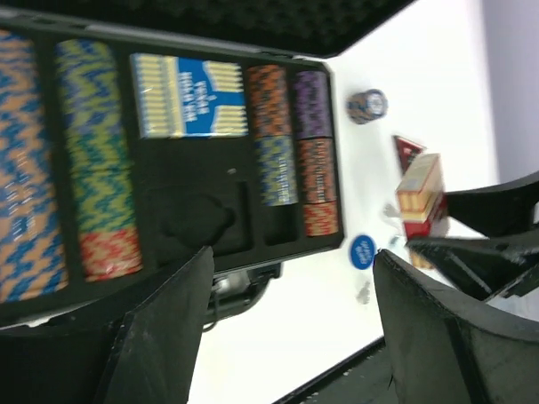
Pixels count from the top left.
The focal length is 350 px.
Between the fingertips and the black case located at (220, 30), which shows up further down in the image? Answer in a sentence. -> In the image, the fingertips appear further down.
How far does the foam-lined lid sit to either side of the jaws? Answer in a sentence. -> The left-right offset of the foam-lined lid with respect to the end effector is 1.0 inches to the right.
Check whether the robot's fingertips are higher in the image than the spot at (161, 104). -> No.
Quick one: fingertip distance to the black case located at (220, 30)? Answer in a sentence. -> The separation between the fingertips and the black case located at (220, 30) measures 9.7 inches.
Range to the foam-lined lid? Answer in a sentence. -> The foam-lined lid has a depth from the camera of 13.5 inches.
